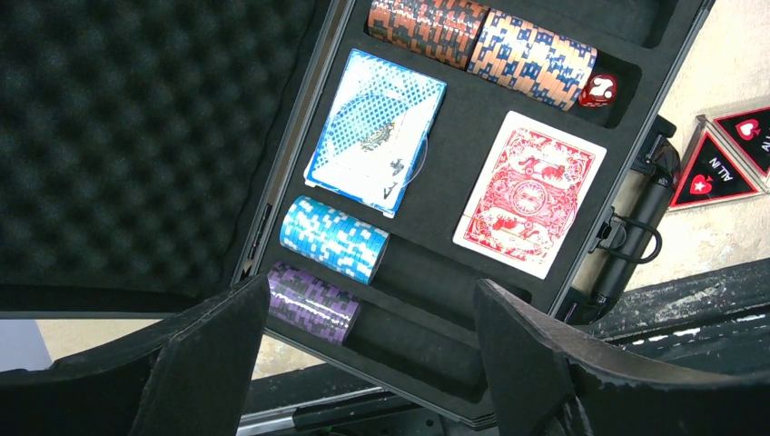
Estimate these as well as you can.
By how much should the gripper move forward to bring its tips level with the red die at (600, 91)?
=> about 146 mm
Determine whether the case at (167, 95) is within 400 mm of the end-effector fingertips.
=> yes
Relative to the TCP, is the red die at (600, 91) off to the right?
=> yes
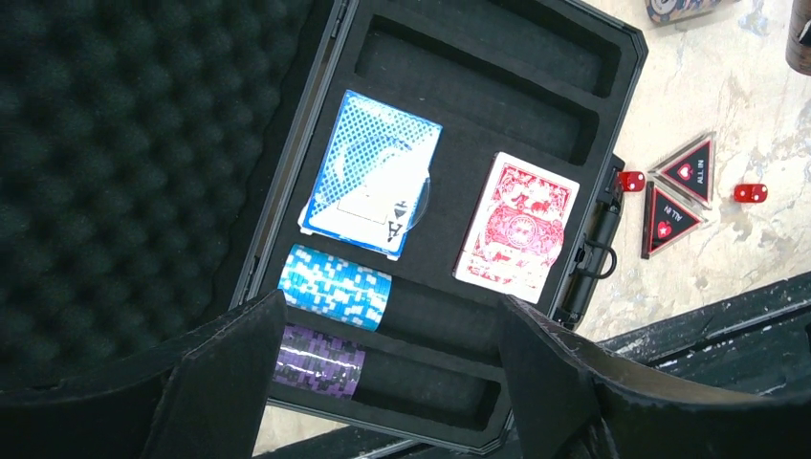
By how much should the gripper move forward to bring its tips level with the case at (516, 71)?
=> about 188 mm
Determine whether the red die at (750, 191) is within 200 mm of the end-effector fingertips.
=> no
Relative to the TCP, is the case at (516, 71) off to the right?
=> yes
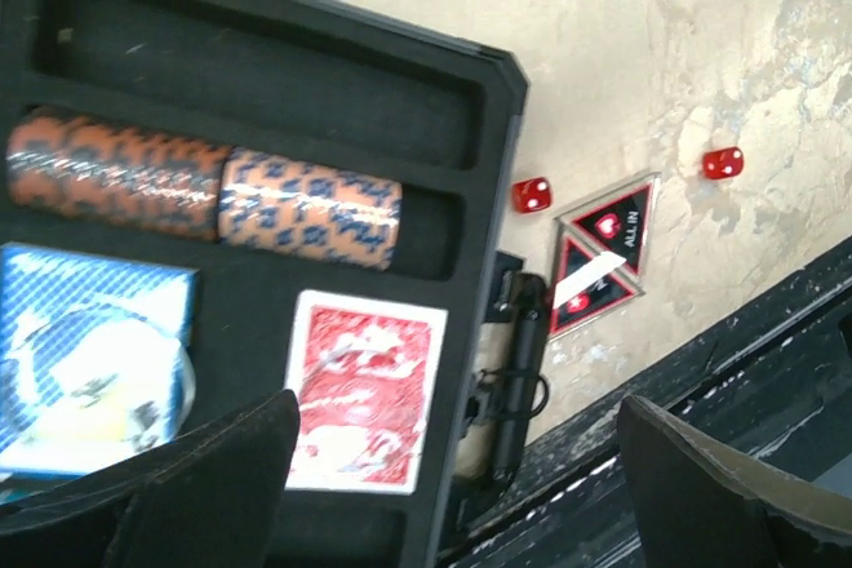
By how much should the gripper move forward to bring its tips level with the case at (315, 83)?
=> about 165 mm
Determine whether the red die at (722, 162) is within 100 mm of the end-effector fingertips.
=> no
Relative to the TCP, is the case at (315, 83) off to the right?
=> no
